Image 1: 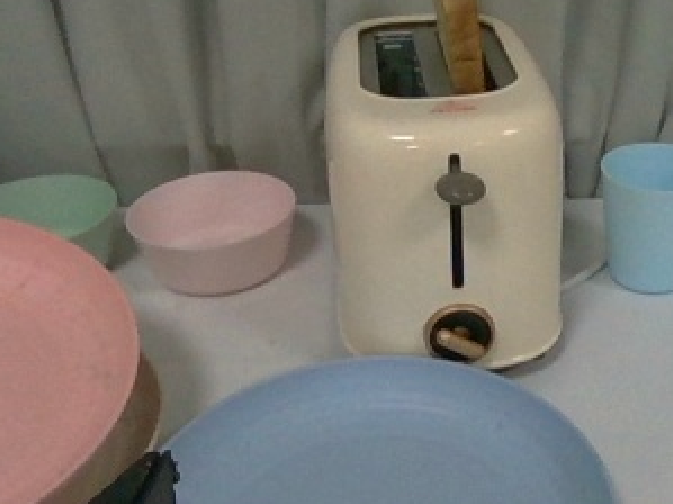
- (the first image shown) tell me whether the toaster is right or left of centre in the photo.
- right
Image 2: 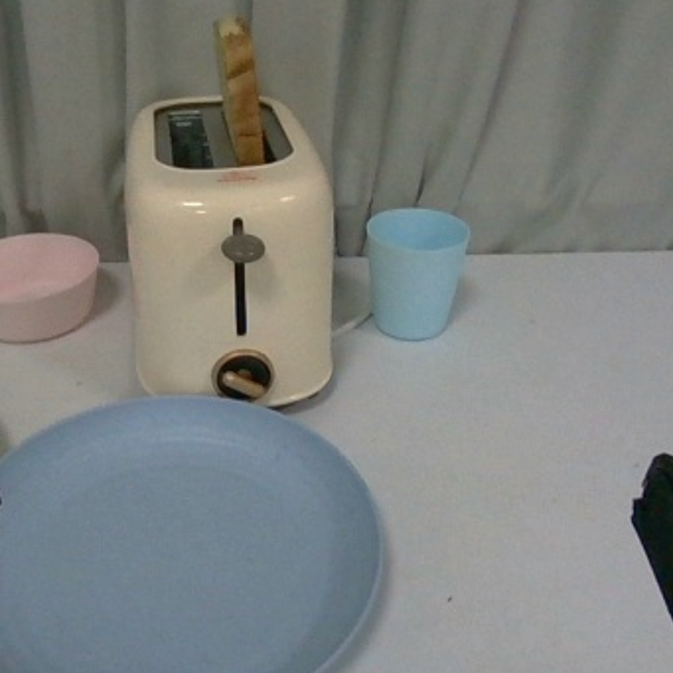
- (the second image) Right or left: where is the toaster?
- left
